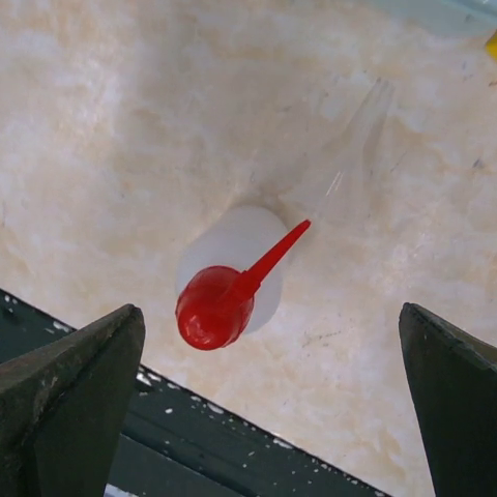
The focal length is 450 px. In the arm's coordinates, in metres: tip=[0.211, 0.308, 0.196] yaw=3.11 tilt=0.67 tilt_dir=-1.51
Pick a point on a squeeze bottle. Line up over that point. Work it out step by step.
Squeeze bottle: pixel (230, 271)
Going straight down, the gripper lands at: (293, 230)
Offset right in the picture ≈ -0.025 m
Offset up in the picture ≈ -0.001 m
Picture right, in the arm's axes = (cos(yaw), sin(yaw)) = (cos(3.11), sin(3.11)) = (-1.000, 0.032)
Picture up, in the arm's axes = (-sin(yaw), cos(yaw)) = (-0.032, -1.000)
Move = offset right × picture right + offset up × picture up = -0.025 × (-1.000, 0.032) + (-0.001) × (-0.032, -1.000) = (0.025, 0.000) m
New position = tip + move = (0.211, 0.308) + (0.025, 0.000) = (0.236, 0.308) m
Distance to move = √(0.025² + 0.000²) = 0.025 m
Lined up already (within 0.02 m)? 0.025 ≥ 0.02, so no
